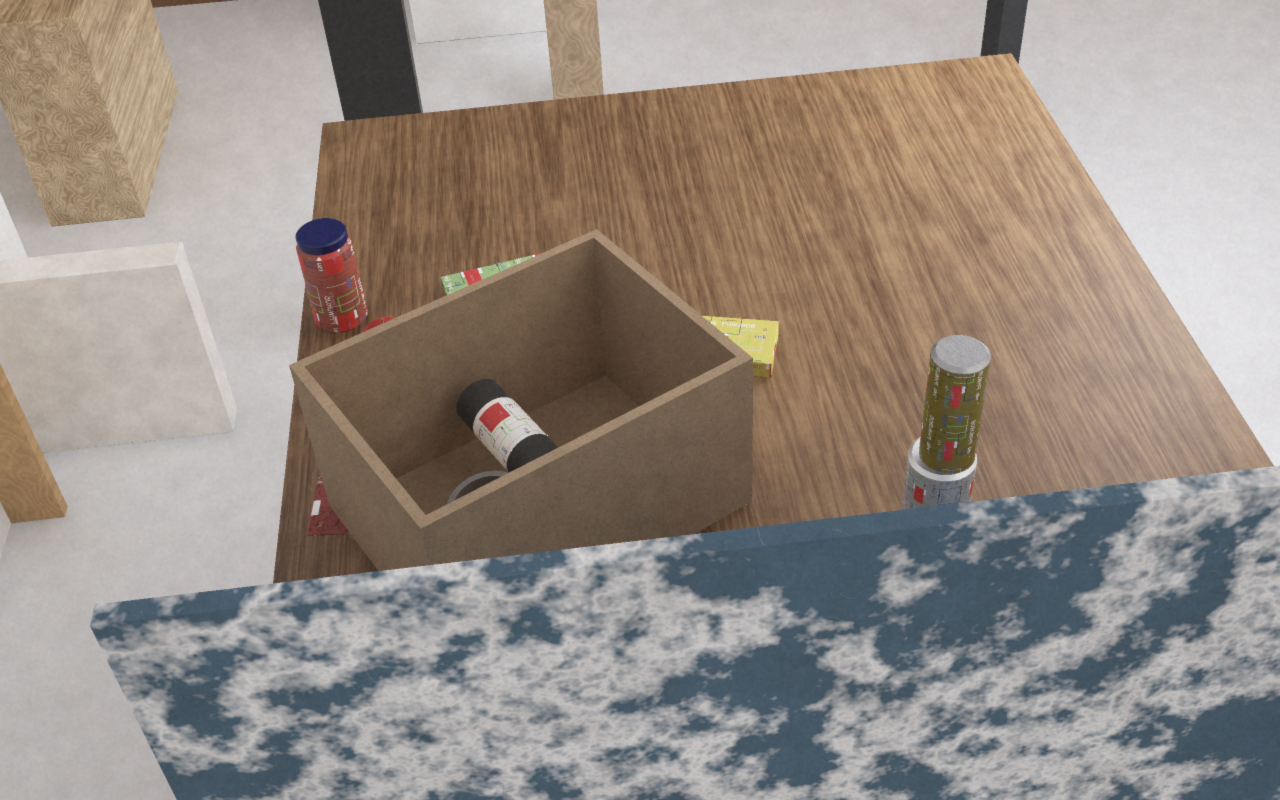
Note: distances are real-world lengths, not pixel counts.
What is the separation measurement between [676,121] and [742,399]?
875 mm

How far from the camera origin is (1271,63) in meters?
4.066

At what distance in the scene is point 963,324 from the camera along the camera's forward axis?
1848 millimetres

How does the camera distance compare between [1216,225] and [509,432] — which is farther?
[1216,225]

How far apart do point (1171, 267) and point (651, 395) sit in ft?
6.981

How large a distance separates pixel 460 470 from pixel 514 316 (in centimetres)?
19.9

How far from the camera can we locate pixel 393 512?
4.557 ft

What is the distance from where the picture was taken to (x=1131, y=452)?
65.30 inches

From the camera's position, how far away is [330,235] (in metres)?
1.817

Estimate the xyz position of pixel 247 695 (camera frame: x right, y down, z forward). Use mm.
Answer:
(-307, 231, 1093)

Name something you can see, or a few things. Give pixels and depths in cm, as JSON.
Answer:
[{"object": "can", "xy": [953, 403], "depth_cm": 126.1}]

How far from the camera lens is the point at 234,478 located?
300.6 cm

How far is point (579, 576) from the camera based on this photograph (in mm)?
1043

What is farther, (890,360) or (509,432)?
(890,360)

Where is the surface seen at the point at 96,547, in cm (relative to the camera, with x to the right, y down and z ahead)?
(-111.8, 30.3, 287.6)

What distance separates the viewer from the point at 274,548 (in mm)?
2850

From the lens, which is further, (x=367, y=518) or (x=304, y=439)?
(x=304, y=439)

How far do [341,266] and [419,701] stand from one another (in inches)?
33.36
